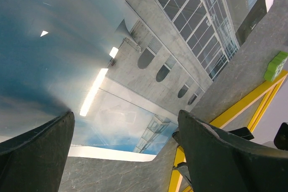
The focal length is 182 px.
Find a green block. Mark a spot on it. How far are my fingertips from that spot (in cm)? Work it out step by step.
Where the fingertips would meet: pixel (125, 114), depth ≈ 14.9 cm
Green block: pixel (277, 65), depth ≈ 41.0 cm
Forward = object depth − fingertip depth = 41.0 − 14.9 = 26.1 cm
Right of the fingertips ≈ 34.4 cm
Down from the fingertips ≈ -7.9 cm
Distance = √(forward² + right² + down²) = √(26.1² + 34.4² + (-7.9)²) = 43.9 cm
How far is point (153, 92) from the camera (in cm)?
20.2
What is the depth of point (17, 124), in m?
0.128
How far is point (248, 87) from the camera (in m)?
0.423
